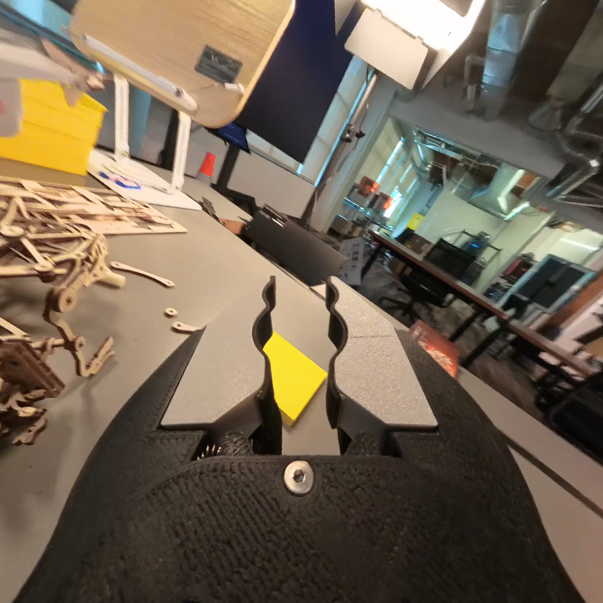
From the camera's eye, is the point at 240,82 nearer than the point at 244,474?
No

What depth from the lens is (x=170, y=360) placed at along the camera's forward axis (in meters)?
0.082

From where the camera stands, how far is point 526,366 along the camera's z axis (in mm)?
3988

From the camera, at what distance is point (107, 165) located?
457 millimetres

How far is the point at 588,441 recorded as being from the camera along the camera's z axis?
4.562 ft

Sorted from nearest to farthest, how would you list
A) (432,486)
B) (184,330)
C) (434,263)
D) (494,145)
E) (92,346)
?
1. (432,486)
2. (92,346)
3. (184,330)
4. (434,263)
5. (494,145)

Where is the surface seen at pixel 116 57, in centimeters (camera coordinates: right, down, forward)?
(-28.1, -37.1, 38.5)

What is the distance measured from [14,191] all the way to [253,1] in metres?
0.406

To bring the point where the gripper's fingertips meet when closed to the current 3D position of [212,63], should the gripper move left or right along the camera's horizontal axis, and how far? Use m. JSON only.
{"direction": "left", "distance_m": 0.133}

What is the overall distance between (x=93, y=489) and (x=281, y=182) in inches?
188.31

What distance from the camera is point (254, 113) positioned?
158.1cm

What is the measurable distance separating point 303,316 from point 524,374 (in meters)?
4.791

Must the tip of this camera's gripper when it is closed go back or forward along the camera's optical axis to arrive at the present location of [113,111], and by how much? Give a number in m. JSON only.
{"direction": "forward", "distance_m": 2.050}

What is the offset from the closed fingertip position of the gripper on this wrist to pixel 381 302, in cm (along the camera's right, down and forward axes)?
(101.3, 2.7, 304.0)

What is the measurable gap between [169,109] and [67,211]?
8.543 ft

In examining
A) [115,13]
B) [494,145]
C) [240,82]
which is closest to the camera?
[240,82]

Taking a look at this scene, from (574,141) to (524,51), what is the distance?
5.426 ft

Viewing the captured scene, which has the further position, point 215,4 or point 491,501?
point 215,4

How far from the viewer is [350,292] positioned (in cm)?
11.7

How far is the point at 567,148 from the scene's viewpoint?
3.336m

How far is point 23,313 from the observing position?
164 millimetres

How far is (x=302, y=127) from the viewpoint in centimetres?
192.2

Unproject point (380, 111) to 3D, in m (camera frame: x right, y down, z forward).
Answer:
(1.408, -3.410, 4.529)

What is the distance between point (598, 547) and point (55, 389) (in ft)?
1.526

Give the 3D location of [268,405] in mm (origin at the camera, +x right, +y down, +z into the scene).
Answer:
(-10, 32, 77)

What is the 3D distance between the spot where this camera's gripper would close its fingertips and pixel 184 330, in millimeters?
124

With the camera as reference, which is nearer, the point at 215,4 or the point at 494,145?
the point at 215,4
